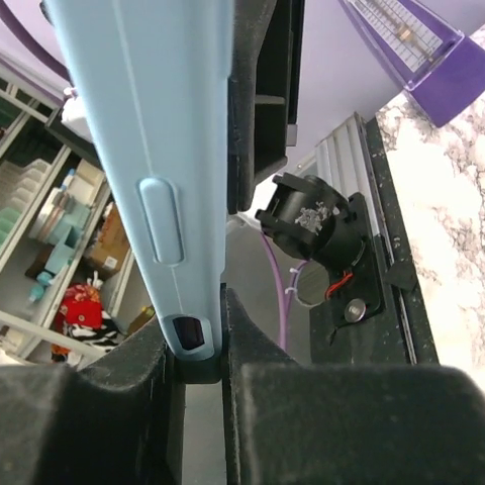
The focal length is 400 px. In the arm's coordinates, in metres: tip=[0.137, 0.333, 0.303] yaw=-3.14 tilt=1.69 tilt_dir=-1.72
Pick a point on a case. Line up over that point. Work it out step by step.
Case: pixel (161, 152)
Going straight down, the gripper lands: right of the image
Error right in the image ≈ 0.064 m, after correcting for the viewing angle (in raw pixels, the point is left of the landing spot)
Error up in the image ≈ -0.052 m
Image right, in the arm's axes = (cos(yaw), sin(yaw)) = (cos(-3.14), sin(-3.14)) = (-1.000, -0.002)
Image up, in the arm's axes = (-sin(yaw), cos(yaw)) = (0.002, -1.000)
Move = error right · image right + error up · image up = 0.064 · (-1.000, -0.002) + (-0.052) · (0.002, -1.000) = (-0.064, 0.052) m
Target = tip + move = (0.137, 0.333) + (-0.064, 0.052) = (0.073, 0.385) m
Distance to move = √((-0.064)² + 0.052²) = 0.082 m
Lined up already (within 0.02 m)? 0.082 ≥ 0.02, so no
